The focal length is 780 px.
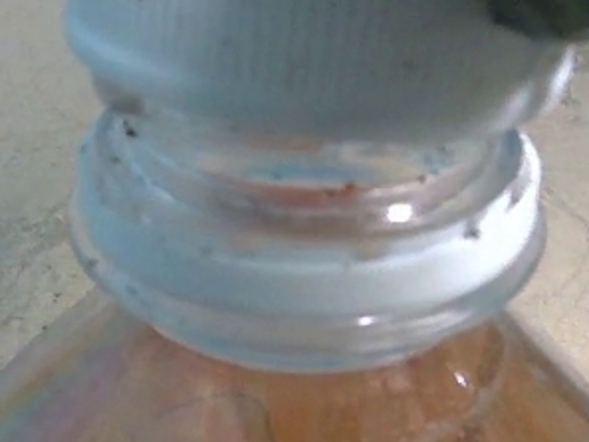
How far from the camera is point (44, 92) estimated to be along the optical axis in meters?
0.460

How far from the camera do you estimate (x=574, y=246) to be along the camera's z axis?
349 mm

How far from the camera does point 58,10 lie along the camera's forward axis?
0.578m

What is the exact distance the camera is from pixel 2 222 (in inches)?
13.53

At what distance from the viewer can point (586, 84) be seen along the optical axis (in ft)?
1.657

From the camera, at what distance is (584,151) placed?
1.400ft

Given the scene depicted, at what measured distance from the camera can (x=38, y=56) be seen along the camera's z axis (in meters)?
0.504

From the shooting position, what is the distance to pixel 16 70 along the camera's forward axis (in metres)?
0.484
